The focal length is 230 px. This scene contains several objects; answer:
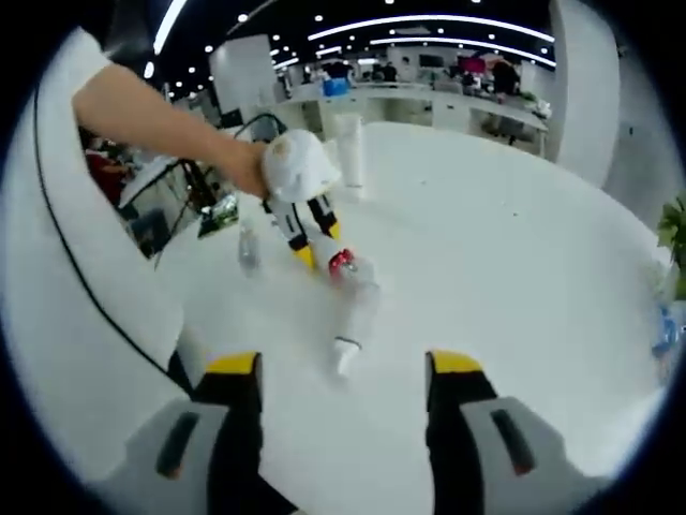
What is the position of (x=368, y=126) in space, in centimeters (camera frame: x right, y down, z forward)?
(11.4, -61.6, 94.8)

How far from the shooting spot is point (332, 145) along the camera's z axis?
77.7cm

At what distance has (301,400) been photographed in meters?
0.21

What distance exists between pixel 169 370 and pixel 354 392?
28.3 cm

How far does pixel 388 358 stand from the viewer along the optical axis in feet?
0.76

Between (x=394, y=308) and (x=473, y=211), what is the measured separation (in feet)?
0.90

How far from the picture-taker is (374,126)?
94.4 cm

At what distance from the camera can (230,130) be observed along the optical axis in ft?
5.79

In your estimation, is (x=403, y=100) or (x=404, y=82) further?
(x=404, y=82)

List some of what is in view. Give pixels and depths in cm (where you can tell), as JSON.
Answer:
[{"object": "small clear bottle", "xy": [248, 248]}, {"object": "standing white tube", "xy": [348, 150], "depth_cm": 38.1}]

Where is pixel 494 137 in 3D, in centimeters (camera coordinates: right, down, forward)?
(212.7, -165.1, 232.9)

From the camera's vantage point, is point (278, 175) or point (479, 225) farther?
point (479, 225)

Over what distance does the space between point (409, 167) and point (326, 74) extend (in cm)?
533.7

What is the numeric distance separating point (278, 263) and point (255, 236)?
3.96 inches

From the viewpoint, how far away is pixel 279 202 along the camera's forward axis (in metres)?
0.26

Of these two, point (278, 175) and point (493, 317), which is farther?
point (493, 317)

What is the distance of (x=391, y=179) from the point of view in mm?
518

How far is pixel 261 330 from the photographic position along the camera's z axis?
0.915ft
